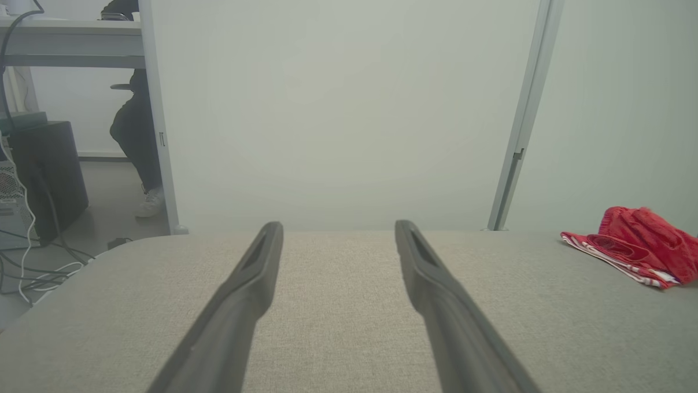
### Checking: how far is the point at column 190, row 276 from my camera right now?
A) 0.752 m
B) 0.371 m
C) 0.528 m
B)

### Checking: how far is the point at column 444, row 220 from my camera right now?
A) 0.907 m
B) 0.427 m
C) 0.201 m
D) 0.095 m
A)

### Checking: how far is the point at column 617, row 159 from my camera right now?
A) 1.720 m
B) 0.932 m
B)

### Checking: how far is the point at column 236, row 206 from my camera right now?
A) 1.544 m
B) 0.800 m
B)

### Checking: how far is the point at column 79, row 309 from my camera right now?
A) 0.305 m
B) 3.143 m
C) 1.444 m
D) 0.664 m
A)

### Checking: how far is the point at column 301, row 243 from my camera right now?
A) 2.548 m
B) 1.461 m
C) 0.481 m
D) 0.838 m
C)

